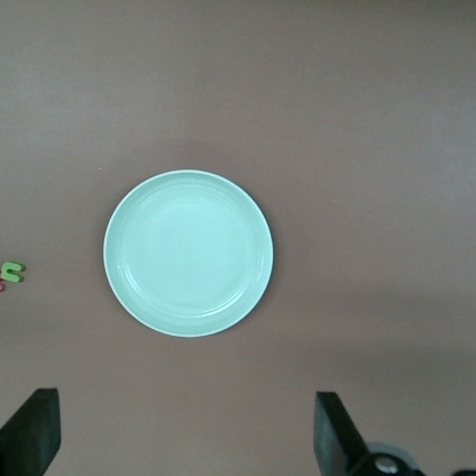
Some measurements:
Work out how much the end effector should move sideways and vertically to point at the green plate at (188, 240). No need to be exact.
1 in left and 1 in up.
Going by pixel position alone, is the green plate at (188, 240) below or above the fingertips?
The green plate at (188, 240) appears above the fingertips in the camera image.
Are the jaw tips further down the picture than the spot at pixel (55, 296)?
Yes.
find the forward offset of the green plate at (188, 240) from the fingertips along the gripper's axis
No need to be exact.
Still 14 in.
